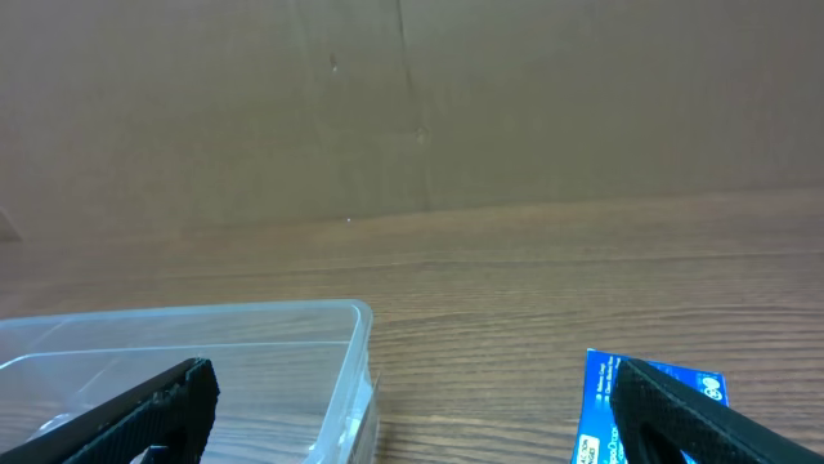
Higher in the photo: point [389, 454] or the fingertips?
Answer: In the photo, the fingertips appear higher than point [389, 454].
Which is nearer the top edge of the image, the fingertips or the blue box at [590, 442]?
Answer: The fingertips are closer to the top edge than the blue box at [590, 442].
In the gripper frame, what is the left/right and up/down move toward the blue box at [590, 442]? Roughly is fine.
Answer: In the gripper's own frame, pointing the fingers straight at the blue box at [590, 442] calls for a shift of 10 centimeters right and 14 centimeters down.
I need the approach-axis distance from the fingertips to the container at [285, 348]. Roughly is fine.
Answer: Roughly 17 centimeters ahead of the tips.
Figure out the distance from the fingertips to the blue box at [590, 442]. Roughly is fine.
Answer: Around 20 centimeters to the blue box at [590, 442].
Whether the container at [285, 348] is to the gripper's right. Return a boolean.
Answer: False
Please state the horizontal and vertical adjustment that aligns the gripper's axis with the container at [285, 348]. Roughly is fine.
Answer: It's 9 centimeters left and 13 centimeters down in the gripper's frame.
